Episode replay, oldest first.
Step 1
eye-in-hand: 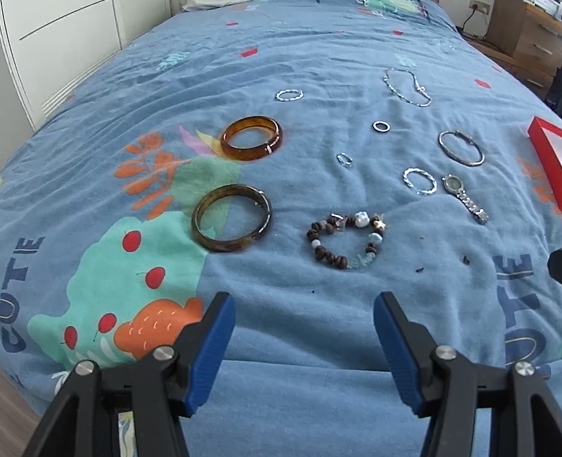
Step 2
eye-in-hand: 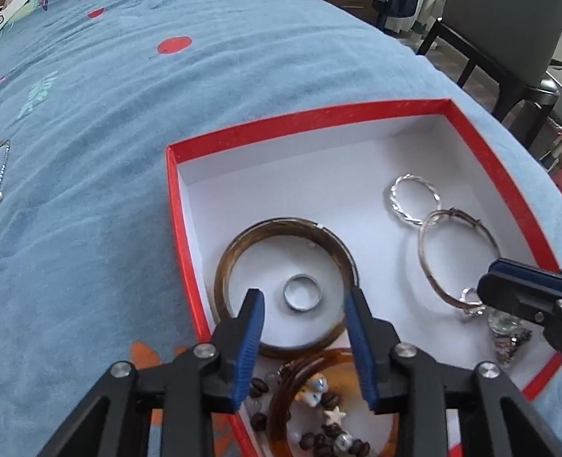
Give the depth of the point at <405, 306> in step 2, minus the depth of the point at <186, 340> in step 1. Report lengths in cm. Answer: 6.2 centimeters.
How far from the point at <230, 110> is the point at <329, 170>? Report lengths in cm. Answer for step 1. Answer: About 17.1 centimeters.
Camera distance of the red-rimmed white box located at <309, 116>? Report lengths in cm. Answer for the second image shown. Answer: About 15.9 centimeters.
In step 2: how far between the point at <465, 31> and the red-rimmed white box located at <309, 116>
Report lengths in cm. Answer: About 88.3 centimeters.
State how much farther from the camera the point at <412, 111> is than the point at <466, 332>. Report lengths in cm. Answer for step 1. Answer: About 17.1 centimeters.
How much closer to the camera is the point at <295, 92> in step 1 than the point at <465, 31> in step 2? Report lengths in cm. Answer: 19.7 centimeters.
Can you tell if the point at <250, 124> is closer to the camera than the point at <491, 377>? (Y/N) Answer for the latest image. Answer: N.
